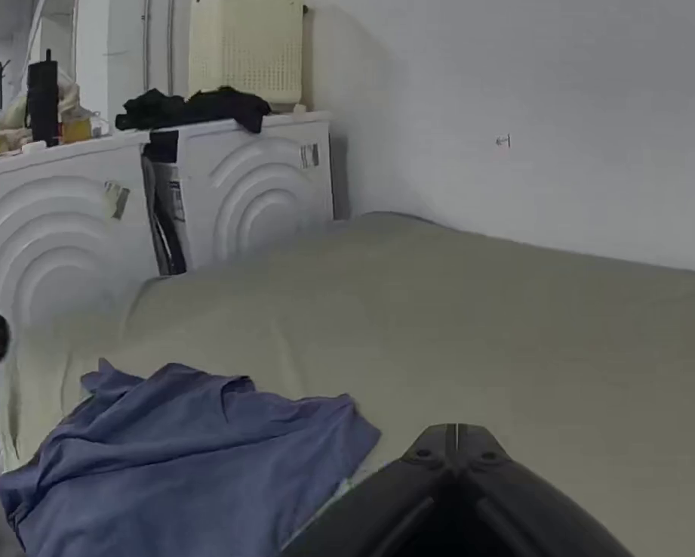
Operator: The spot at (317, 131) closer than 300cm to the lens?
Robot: yes
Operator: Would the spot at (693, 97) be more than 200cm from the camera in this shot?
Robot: no
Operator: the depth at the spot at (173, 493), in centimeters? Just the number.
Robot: 39.8
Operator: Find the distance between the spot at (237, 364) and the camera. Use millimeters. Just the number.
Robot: 627
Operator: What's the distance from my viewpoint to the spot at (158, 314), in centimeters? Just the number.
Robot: 80.0
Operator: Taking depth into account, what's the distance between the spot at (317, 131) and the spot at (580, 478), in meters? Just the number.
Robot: 1.276
